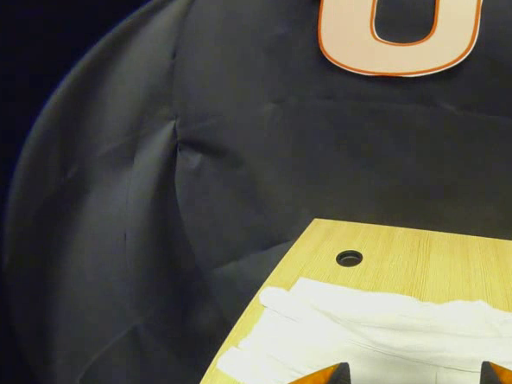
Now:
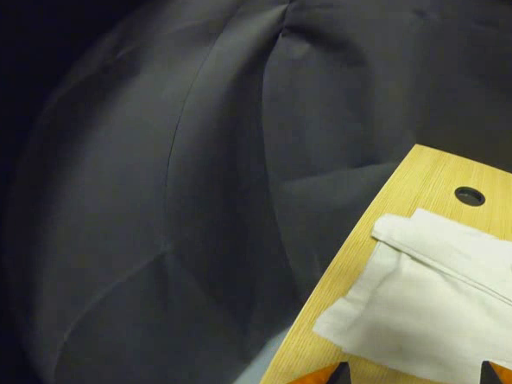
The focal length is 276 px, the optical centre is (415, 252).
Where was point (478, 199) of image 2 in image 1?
[358, 258]
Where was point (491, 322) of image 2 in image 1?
[350, 362]
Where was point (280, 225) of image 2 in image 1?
[219, 301]
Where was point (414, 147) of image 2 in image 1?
[312, 222]
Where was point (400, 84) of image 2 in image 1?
[277, 173]
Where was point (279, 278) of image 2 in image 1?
hidden
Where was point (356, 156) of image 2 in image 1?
[262, 239]
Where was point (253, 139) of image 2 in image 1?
[181, 239]
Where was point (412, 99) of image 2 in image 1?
[291, 182]
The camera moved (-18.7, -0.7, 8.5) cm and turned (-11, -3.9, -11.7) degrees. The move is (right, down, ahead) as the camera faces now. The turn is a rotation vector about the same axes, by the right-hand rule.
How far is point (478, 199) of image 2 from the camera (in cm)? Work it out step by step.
Same point in image 1: (358, 258)
Lens distortion: too large to triangulate
Depth by eye: about 47.8 cm
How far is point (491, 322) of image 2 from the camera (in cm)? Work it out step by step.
Same point in image 1: (350, 362)
Lens distortion: too large to triangulate
Depth by eye: about 31.0 cm
